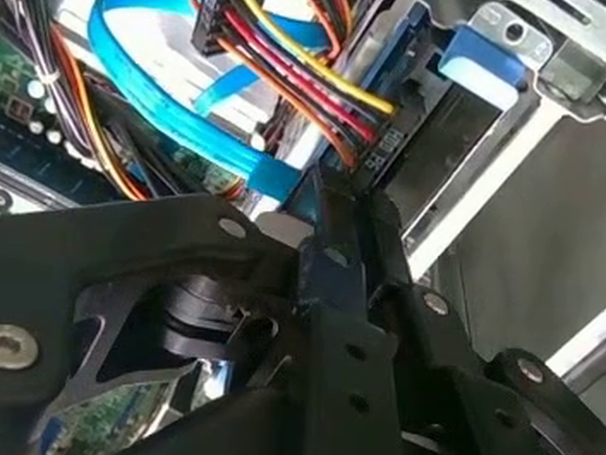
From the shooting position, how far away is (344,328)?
0.097 meters

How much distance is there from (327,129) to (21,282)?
0.090 meters

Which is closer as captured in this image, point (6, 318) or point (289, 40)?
point (6, 318)

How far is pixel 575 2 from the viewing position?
0.397 feet

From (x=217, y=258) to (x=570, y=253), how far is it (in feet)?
0.481

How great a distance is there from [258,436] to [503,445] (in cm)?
3.4

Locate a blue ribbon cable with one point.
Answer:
[151,102]

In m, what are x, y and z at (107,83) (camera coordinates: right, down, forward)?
(-0.077, -0.056, 0.268)

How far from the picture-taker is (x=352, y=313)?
0.110m

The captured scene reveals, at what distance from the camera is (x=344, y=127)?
0.507ft

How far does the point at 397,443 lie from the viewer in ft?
0.263

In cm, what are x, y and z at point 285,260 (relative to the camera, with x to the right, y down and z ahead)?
(-0.3, 0.6, 12.0)

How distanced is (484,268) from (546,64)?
0.487ft

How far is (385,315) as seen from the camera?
0.436 feet

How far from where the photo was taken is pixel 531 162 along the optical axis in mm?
289

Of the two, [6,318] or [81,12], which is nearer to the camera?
[6,318]

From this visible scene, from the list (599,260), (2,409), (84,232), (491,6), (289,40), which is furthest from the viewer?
(599,260)

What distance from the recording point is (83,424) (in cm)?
42.5
